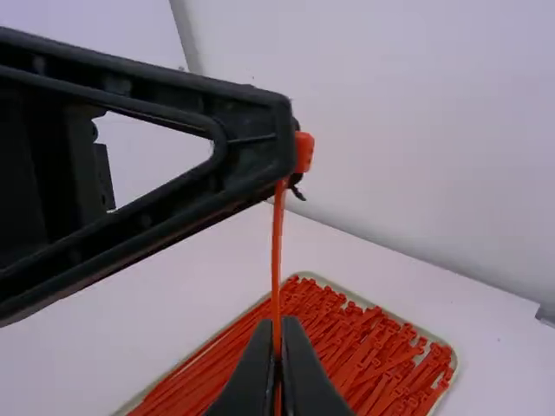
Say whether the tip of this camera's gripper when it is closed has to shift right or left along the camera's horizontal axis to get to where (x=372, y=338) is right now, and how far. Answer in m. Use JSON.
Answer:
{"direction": "right", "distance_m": 0.113}

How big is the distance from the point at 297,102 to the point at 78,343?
53.2cm

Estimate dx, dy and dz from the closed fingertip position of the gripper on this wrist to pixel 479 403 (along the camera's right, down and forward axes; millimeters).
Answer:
(205, 162, 250)

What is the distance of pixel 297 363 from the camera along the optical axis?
0.067m

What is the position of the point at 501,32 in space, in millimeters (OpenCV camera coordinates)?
(237, -191, 358)

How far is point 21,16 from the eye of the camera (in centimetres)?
54.5

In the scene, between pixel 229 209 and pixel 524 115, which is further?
pixel 524 115

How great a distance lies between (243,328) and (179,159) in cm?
47.4

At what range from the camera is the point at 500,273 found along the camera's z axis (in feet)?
1.569

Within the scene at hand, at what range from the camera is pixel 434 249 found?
54.3cm

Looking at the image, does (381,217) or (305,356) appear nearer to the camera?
(305,356)

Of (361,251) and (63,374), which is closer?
(63,374)

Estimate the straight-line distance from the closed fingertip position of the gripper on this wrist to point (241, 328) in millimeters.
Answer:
397

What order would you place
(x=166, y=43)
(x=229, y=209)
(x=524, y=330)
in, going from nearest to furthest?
(x=229, y=209), (x=524, y=330), (x=166, y=43)

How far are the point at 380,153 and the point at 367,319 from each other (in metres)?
0.256

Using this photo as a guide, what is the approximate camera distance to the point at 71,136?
8.3cm

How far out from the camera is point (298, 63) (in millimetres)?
572

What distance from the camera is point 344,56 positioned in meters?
0.505

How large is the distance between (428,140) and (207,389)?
431 mm

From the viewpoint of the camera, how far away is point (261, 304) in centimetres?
50.1

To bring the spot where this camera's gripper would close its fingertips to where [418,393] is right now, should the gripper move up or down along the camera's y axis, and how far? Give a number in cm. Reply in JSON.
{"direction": "down", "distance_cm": 15.4}

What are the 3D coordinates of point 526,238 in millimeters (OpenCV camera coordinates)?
(320, 34, 433)

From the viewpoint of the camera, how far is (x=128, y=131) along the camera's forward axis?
702mm

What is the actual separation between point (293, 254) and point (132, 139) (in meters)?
0.416

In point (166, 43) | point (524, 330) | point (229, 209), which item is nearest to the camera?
point (229, 209)

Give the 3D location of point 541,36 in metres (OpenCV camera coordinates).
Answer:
(0.263, -0.176, 0.338)

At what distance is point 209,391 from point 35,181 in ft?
1.276
